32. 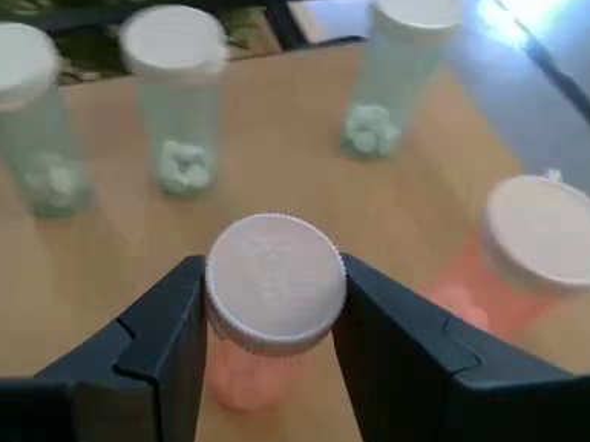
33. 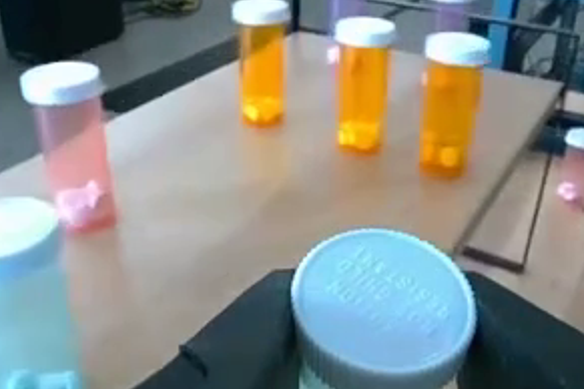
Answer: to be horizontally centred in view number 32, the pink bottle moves left.
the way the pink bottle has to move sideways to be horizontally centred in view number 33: right.
